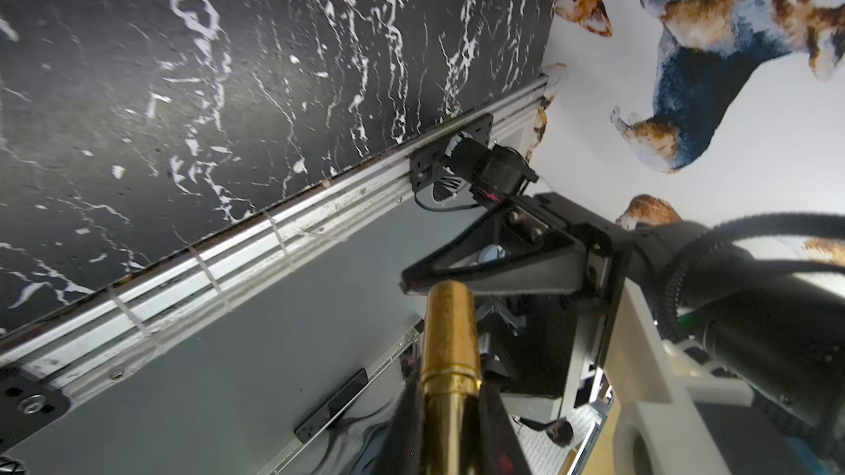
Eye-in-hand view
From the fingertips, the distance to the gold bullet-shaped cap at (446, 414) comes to 0.9cm.
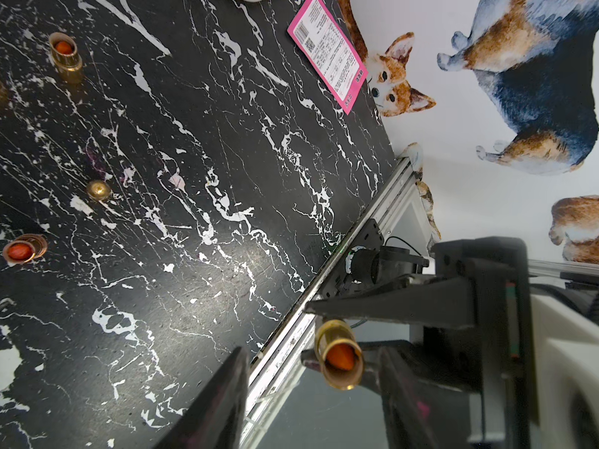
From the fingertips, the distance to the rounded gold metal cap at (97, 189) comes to 25.7cm.
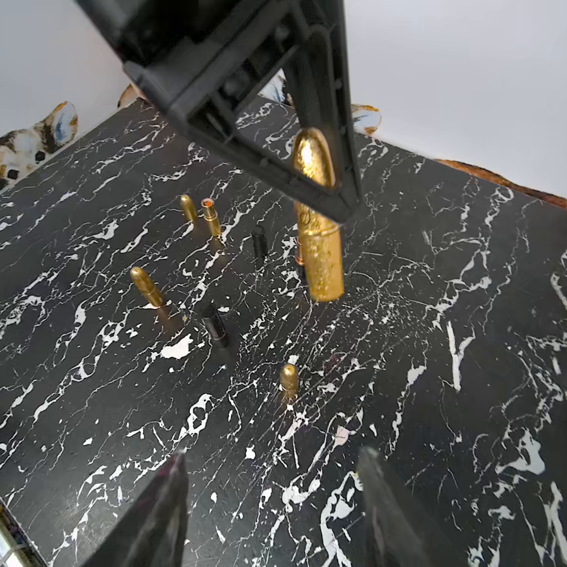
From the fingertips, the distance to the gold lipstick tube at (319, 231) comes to 8.6cm.
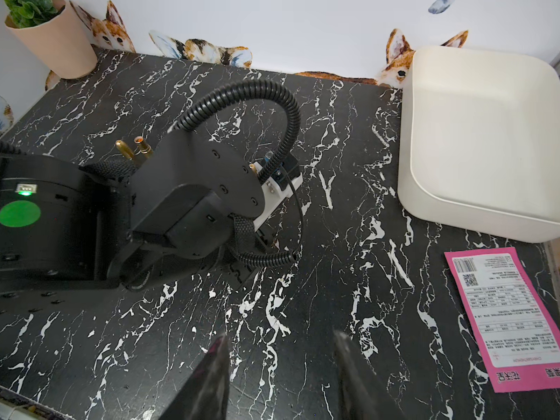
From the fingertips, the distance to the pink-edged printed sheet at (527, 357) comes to 41.1cm.
